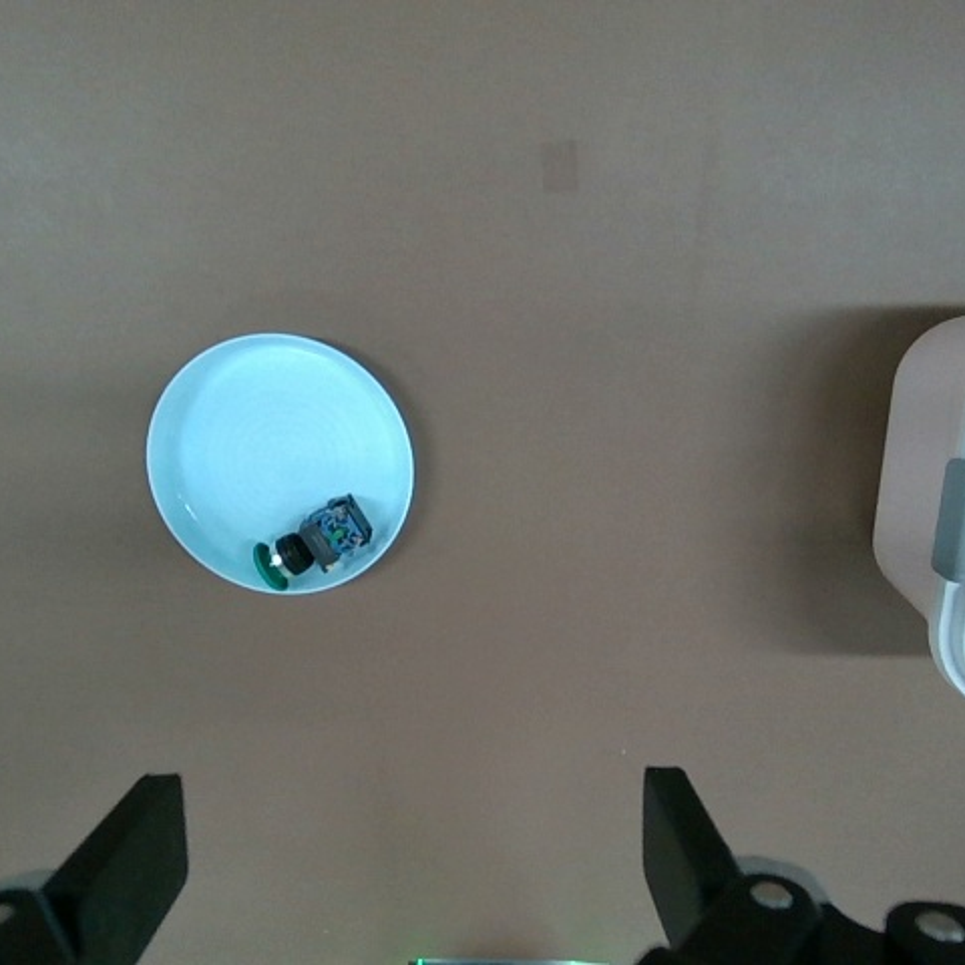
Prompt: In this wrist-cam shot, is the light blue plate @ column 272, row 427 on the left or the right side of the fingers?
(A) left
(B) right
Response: (A) left

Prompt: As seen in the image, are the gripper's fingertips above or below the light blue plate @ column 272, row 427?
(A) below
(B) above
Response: (A) below

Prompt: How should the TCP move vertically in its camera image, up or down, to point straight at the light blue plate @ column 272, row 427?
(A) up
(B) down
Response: (A) up

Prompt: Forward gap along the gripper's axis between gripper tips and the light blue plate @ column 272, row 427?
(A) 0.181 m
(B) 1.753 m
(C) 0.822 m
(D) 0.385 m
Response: (D) 0.385 m

